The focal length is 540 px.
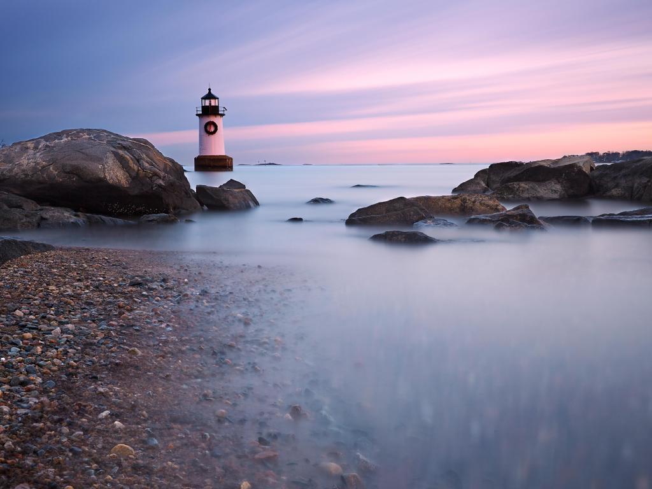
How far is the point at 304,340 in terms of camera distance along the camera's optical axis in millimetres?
4059

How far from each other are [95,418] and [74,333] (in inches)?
45.7

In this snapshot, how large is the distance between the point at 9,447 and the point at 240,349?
1688 millimetres

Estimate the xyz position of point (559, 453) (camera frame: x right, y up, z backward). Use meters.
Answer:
(1.15, -1.02, -2.63)

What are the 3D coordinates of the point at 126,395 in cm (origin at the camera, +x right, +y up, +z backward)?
(-105, -80, -283)

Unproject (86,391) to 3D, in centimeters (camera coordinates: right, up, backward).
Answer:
(-125, -77, -278)

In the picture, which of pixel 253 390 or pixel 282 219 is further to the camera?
pixel 282 219

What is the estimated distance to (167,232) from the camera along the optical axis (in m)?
10.6

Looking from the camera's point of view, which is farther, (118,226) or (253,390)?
(118,226)

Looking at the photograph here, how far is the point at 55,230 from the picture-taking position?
402 inches

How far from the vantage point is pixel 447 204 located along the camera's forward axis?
13.1 meters

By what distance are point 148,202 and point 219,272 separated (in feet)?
23.3

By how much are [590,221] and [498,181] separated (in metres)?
9.94

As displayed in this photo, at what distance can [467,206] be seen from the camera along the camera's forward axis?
13.0 meters

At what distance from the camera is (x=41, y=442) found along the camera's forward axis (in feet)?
7.48

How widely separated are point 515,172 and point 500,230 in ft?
33.6

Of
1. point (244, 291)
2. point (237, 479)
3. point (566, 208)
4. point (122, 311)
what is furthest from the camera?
point (566, 208)

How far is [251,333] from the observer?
13.3 ft

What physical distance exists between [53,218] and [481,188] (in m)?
15.6

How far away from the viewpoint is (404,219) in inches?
464

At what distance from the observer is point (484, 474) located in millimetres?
2459

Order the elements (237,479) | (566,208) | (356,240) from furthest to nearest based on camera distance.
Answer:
(566,208), (356,240), (237,479)
